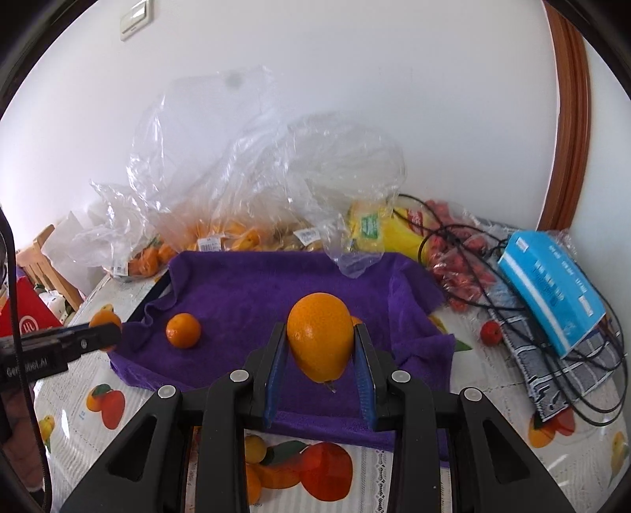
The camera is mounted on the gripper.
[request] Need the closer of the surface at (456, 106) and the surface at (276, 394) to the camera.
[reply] The surface at (276, 394)
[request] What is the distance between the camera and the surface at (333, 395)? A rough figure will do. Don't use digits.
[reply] Nineteen centimetres
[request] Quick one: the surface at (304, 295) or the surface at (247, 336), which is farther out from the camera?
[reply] The surface at (304, 295)
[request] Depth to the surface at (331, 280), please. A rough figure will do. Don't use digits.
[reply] Thirty-one centimetres
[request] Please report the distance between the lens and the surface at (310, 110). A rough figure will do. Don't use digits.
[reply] Thirty-two centimetres
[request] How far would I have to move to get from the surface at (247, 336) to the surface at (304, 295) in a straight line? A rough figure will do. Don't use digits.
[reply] Nine centimetres
